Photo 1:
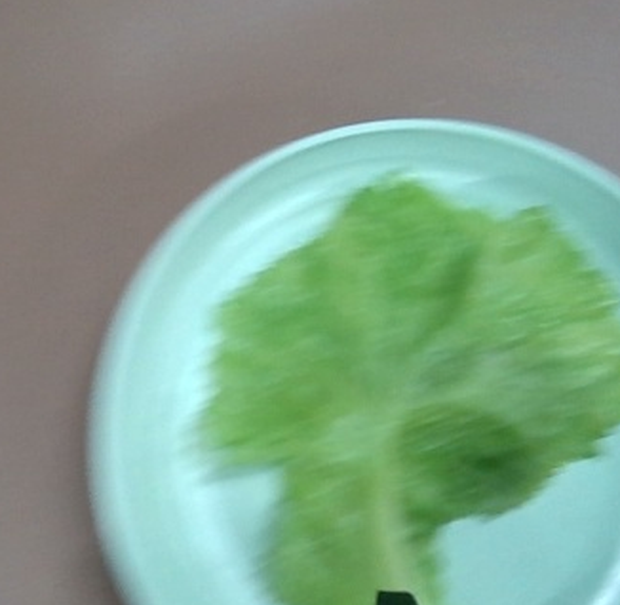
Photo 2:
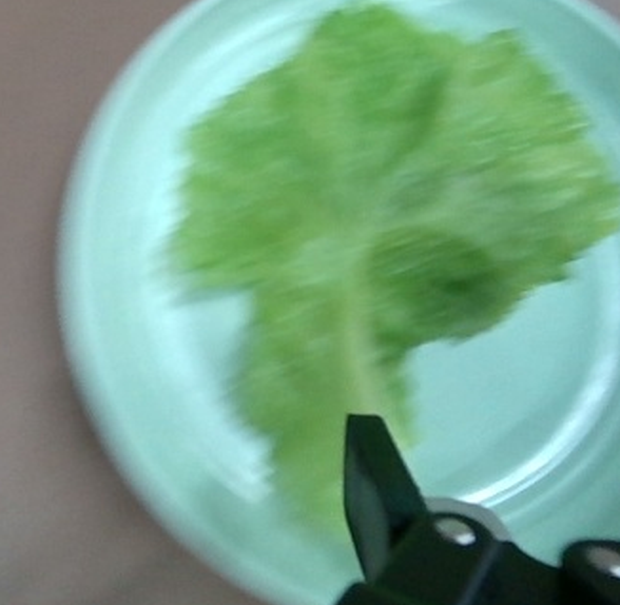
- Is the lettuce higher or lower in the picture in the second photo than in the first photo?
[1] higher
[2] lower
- 1
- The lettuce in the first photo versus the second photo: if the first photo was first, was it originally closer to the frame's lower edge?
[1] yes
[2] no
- 1
